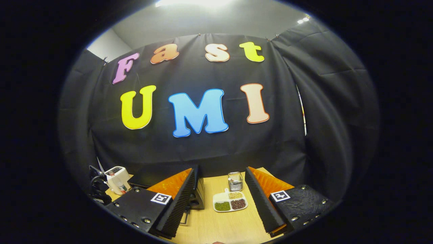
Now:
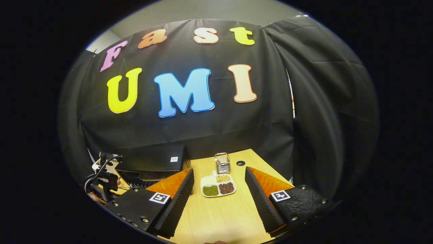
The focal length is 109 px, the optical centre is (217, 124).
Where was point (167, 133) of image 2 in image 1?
[181, 152]
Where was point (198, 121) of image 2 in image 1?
[212, 142]
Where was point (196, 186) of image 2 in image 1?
[208, 202]
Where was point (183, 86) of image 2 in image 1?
[197, 107]
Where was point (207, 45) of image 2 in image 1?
[219, 63]
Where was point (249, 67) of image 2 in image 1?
[260, 87]
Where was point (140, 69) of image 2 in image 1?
[154, 86]
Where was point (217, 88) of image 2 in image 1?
[230, 109]
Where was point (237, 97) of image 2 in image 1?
[250, 118]
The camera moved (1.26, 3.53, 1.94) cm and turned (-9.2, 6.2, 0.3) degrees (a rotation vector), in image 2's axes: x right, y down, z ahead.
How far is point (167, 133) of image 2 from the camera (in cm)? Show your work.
In image 1: (181, 152)
Lens distortion: too large to triangulate
Depth by eye ~ 60.8 cm
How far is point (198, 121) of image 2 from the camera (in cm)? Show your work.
In image 1: (212, 142)
Lens distortion: small
Without the rotation = (212, 142) rotated by (9.2, -6.2, -0.3) degrees = (200, 124)
Parallax in y = 124 - 121 = 3 px, too small to triangulate
Depth by eye ~ 63.9 cm
